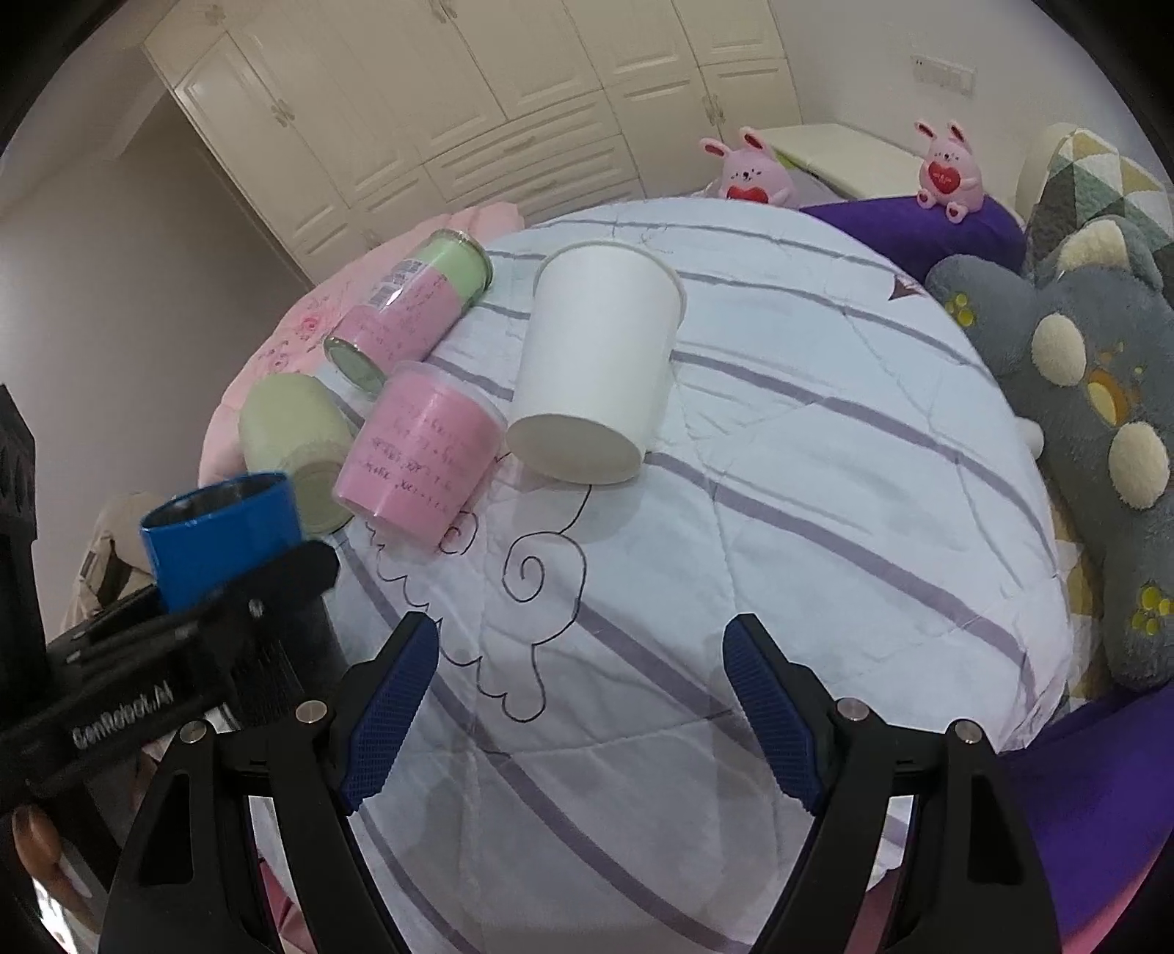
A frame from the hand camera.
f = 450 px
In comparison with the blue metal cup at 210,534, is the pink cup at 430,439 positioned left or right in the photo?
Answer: right
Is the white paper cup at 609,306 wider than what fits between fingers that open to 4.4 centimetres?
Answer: yes
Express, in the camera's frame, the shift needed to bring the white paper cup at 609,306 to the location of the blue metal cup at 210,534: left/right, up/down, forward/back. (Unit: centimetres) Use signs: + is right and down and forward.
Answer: (-11.9, 8.3, -6.0)
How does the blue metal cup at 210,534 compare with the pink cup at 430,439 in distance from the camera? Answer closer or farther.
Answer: closer
